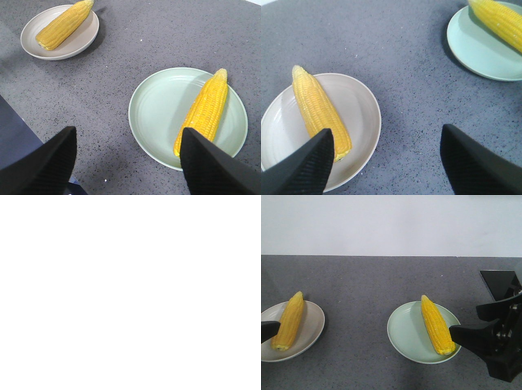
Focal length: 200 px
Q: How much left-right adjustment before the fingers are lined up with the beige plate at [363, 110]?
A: 3.8 centimeters to the left
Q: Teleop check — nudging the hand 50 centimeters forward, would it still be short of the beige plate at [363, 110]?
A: No
